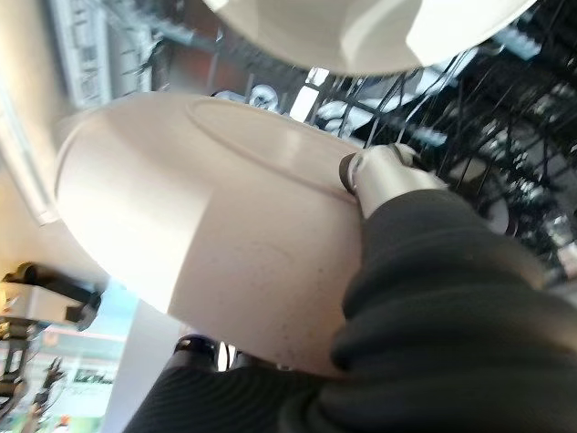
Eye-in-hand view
Input: Report the depth value at pixel [183, 213]. (in m) Roughly is fine. Use a full sentence.
Output: The distance between the lens and pixel [183, 213] is 0.08 m.
Input: I'd like to know which is nearer the camera: the cream plate seen at [197, 218] or pixel [255, 65]. Use a full sentence.
Output: For the cream plate seen at [197, 218] versus pixel [255, 65], closer to the camera is the cream plate seen at [197, 218].
Input: Pixel [311, 230] is how far from the camera, in m? Roughly is fine. Use a full sentence.
Output: Measured from the camera, pixel [311, 230] is 0.08 m away.
Input: What is the true 3D distance from the cream plate seen at [197, 218] to pixel [255, 65], in m? Roughly is fine. Use a full sentence.
Output: A string stretched from the cream plate seen at [197, 218] to pixel [255, 65] would measure 0.21 m.
